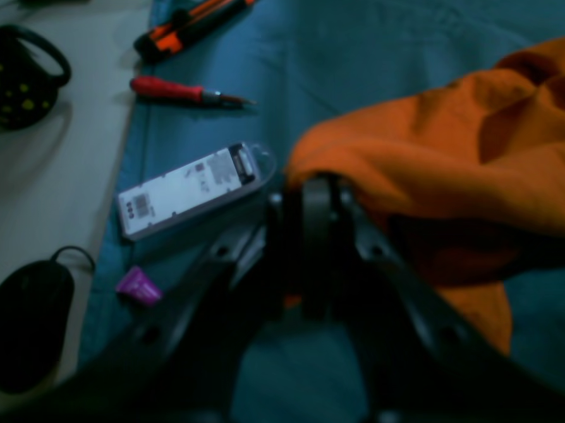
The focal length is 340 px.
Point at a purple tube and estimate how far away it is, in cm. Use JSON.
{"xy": [134, 286], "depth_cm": 28.4}
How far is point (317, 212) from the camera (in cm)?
9.9
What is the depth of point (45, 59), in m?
0.40
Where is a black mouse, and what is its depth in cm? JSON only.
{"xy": [24, 318], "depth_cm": 26.6}
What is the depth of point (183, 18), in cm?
36.2
